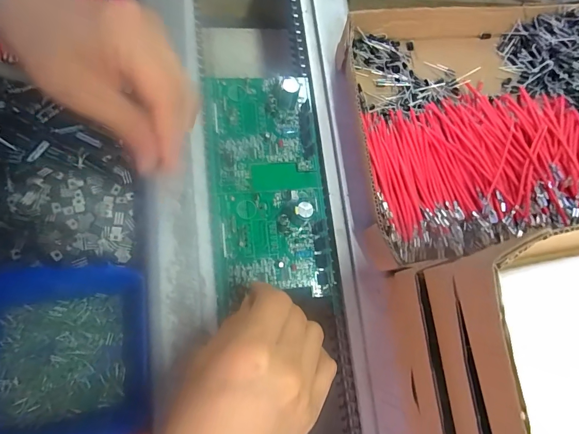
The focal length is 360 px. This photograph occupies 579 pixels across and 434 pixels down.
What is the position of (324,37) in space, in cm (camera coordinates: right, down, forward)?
(3.4, -17.1, 34.2)

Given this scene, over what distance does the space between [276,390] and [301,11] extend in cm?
33.9

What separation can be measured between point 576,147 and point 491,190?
0.313ft

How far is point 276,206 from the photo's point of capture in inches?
12.31

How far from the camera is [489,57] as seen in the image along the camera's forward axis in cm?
35.8

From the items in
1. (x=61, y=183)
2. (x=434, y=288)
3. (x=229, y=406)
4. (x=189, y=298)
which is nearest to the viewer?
(x=229, y=406)

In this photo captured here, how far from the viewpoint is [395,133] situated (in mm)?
309

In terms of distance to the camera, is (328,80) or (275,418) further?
(328,80)

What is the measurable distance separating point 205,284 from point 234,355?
0.330ft

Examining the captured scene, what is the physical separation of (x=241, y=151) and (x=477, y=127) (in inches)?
8.03

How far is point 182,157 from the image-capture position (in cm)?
30.0

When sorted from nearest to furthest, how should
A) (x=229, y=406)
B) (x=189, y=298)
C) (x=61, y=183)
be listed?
(x=229, y=406) → (x=189, y=298) → (x=61, y=183)

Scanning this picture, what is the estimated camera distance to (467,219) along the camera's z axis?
11.18 inches

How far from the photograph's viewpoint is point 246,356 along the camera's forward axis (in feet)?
0.620

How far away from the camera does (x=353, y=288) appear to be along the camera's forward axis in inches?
11.67

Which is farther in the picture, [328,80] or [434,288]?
[328,80]

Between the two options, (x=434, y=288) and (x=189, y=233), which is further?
(x=189, y=233)

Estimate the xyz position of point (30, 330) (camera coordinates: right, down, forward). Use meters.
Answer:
(-0.210, 0.092, 0.291)

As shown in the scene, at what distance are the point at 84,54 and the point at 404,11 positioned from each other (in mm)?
271

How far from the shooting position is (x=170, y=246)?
0.921ft

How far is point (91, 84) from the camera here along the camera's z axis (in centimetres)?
19.5

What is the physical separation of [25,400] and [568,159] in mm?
471

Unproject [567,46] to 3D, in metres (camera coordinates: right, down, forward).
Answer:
(0.266, -0.163, 0.343)
